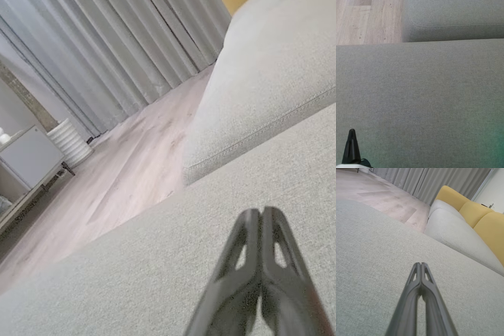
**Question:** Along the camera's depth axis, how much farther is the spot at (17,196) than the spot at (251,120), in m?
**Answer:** By about 2.29 m.

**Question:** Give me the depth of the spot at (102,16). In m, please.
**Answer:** Its depth is about 3.72 m.

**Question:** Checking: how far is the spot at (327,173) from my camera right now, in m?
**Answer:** It's 0.28 m away.

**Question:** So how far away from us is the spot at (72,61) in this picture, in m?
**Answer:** It's roughly 3.98 m from the lens.

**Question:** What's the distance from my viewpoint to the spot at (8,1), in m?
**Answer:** 3.86 m, roughly.

